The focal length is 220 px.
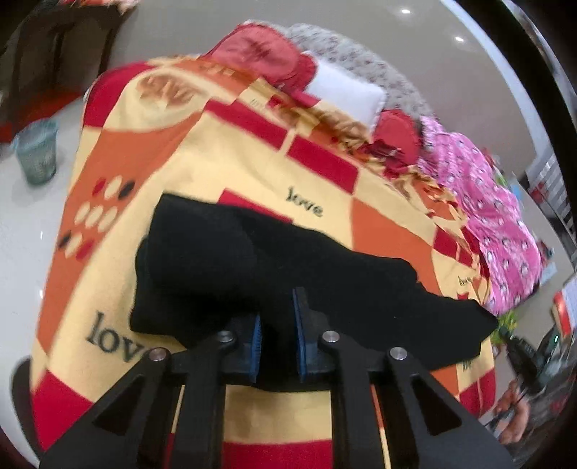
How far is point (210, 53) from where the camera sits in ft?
2.038

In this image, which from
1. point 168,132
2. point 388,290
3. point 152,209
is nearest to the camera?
point 152,209

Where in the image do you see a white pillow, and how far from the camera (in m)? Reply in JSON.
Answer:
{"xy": [343, 90], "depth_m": 0.694}

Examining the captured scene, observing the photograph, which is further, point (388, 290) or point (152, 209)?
point (388, 290)

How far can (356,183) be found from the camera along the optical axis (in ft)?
1.087

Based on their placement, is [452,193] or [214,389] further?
[452,193]

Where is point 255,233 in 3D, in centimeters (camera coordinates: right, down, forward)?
(-1.7, -0.2, 17.9)

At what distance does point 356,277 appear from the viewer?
8.27 inches

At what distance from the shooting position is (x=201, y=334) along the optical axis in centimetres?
11.5

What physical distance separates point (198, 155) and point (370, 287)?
0.816 ft

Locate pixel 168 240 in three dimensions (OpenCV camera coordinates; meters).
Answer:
(-0.066, 0.002, 0.124)

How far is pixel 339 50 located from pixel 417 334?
1.047 metres

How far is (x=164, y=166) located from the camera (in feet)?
0.711

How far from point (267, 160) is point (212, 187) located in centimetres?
9.3

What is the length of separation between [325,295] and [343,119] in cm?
71.2

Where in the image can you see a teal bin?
(38, 152)

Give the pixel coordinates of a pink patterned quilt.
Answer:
[480, 202]

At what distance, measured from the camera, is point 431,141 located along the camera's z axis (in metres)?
0.796

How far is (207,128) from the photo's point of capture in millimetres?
259

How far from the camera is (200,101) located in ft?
0.896
